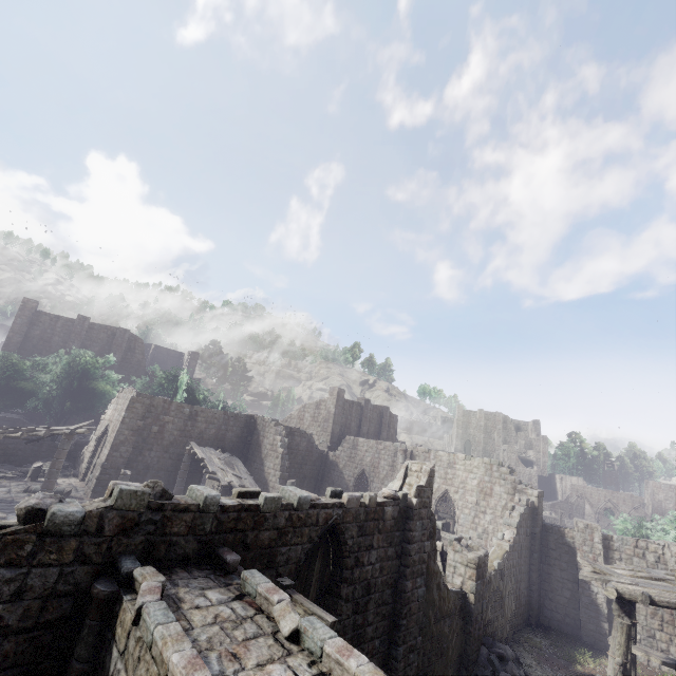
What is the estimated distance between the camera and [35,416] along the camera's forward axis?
3669cm

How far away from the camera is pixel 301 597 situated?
6.51 meters

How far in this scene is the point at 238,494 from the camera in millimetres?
7797

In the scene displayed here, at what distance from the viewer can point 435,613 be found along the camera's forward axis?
41.9ft

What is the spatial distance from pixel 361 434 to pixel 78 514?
3648cm

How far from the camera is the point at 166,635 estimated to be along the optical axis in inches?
154

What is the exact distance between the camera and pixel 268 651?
4391 mm

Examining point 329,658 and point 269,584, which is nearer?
point 329,658

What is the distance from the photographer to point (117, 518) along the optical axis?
575cm

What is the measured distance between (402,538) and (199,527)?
25.3ft

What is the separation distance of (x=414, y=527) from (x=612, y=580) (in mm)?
6710

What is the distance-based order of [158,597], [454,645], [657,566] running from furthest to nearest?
[657,566] > [454,645] > [158,597]

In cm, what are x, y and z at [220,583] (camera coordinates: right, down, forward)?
(-207, 433, 595)

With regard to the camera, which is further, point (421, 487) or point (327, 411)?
point (327, 411)

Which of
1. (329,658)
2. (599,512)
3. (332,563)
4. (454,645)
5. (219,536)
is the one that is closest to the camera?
(329,658)

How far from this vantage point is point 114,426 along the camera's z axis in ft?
74.8

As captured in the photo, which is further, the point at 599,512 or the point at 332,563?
the point at 599,512

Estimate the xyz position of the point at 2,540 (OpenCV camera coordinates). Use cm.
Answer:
(-473, 285, 477)

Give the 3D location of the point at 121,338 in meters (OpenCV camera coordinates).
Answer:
(-26.80, 0.07, 41.94)

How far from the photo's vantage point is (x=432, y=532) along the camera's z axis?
43.0 feet

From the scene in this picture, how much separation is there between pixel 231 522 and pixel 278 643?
9.70ft

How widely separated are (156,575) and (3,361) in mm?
33784

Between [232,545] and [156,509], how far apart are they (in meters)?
1.92
